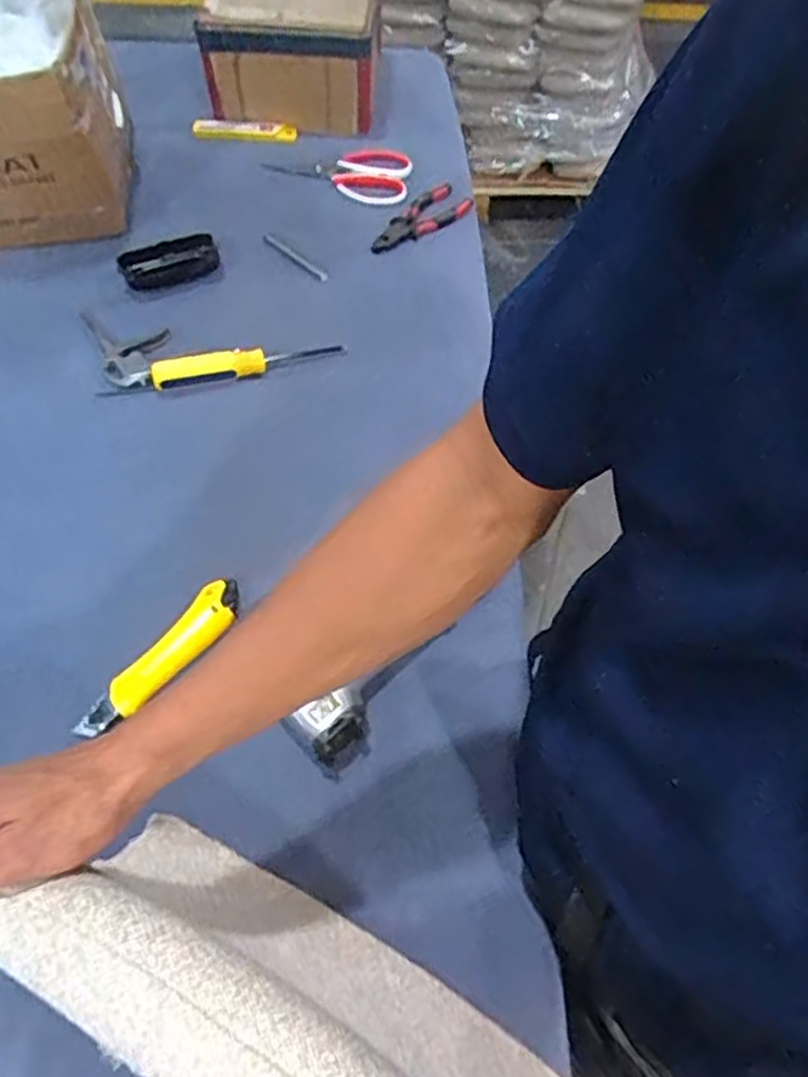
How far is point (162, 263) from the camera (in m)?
0.834
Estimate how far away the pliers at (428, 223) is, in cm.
91.0
